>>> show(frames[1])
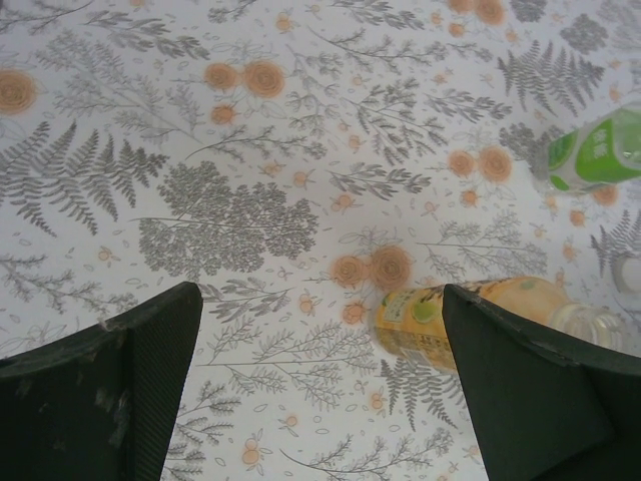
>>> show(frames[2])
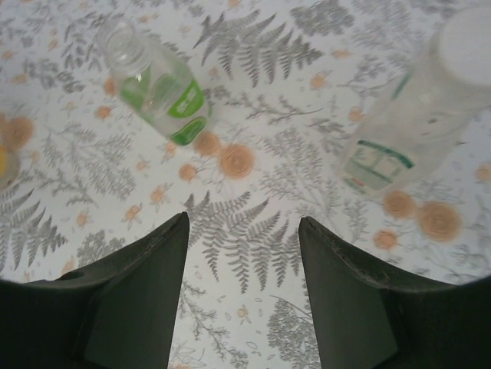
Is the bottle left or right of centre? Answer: left
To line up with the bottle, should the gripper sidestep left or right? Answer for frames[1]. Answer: right
